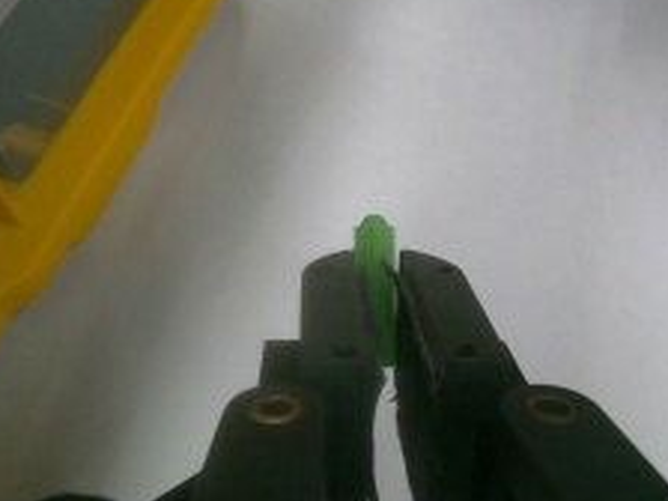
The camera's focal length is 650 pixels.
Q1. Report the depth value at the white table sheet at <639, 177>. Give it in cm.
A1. Maybe 25.1 cm.

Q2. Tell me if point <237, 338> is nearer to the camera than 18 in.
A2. Yes

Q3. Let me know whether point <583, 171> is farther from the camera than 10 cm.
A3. Yes

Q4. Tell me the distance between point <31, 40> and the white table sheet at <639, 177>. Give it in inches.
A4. Looks like 8.5 in.

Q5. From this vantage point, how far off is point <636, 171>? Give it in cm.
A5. Roughly 25.1 cm from the viewpoint.

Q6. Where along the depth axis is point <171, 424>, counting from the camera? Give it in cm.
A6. I'd estimate 18.9 cm.

